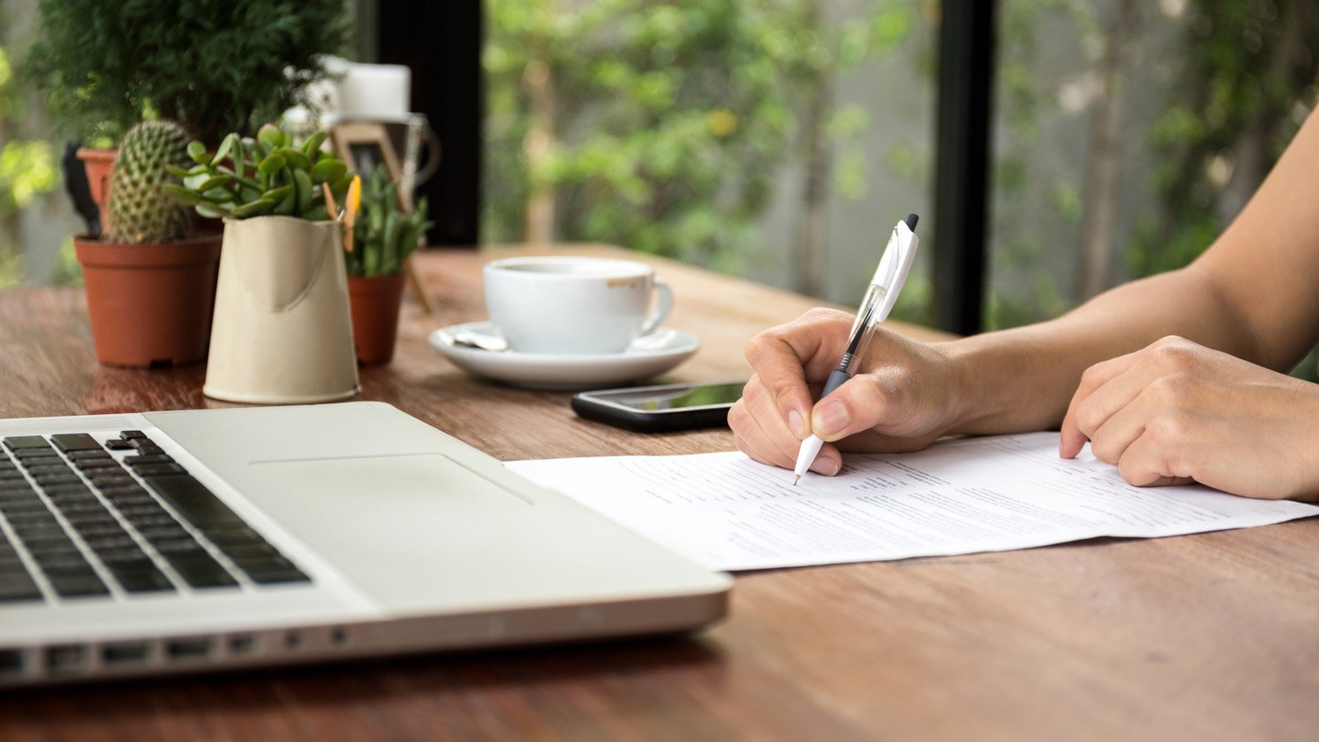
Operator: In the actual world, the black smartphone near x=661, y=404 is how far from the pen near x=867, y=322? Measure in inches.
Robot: ~5.8 in
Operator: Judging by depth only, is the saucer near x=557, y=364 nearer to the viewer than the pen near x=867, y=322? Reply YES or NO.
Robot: NO
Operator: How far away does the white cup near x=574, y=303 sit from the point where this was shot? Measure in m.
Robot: ~1.178 m
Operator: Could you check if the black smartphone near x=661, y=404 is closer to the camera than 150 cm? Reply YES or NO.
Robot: YES
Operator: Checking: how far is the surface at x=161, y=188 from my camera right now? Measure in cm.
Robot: ~116.0 cm
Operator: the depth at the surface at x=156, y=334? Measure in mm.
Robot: ~1210 mm
